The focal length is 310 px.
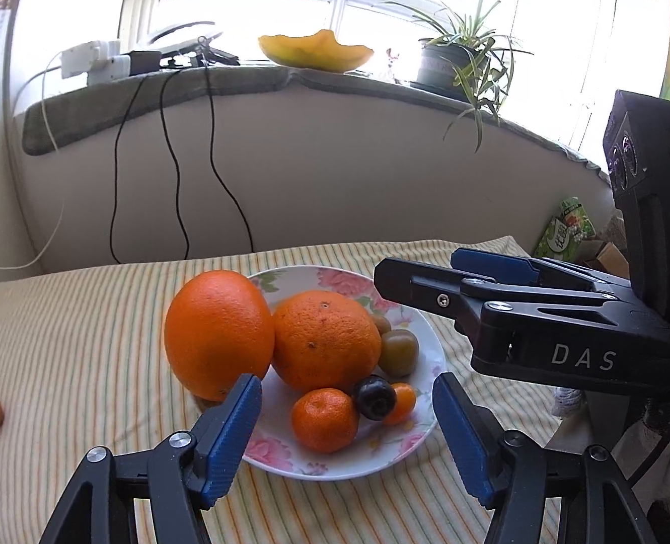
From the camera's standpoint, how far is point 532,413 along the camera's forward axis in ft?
0.661

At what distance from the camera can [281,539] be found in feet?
0.390

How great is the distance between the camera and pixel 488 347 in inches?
3.04

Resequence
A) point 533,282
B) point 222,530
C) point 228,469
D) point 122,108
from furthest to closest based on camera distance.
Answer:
point 122,108, point 533,282, point 222,530, point 228,469

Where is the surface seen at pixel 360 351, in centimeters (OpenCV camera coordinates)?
(1.5, 4.5, 17.3)

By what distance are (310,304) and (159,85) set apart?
356 mm

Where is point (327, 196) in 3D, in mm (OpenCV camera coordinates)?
(-13, -123, 491)

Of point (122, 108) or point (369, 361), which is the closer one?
point (369, 361)

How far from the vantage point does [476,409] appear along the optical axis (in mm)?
79

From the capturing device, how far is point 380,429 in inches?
6.70

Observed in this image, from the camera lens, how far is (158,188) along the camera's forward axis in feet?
1.219

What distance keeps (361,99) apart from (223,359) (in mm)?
410

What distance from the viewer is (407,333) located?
0.207 meters

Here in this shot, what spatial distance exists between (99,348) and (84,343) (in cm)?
2.1

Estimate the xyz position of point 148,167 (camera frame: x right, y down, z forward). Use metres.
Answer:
(-0.255, -0.147, 0.350)

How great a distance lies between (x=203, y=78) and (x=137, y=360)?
0.343 m

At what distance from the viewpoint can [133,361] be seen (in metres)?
0.197

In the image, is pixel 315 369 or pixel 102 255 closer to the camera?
pixel 315 369

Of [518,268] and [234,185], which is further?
[234,185]

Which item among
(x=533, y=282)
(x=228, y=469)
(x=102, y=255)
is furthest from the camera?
(x=102, y=255)

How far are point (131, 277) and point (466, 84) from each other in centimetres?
47.6

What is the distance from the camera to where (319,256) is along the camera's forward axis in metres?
0.336

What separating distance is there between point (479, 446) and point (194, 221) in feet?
1.500
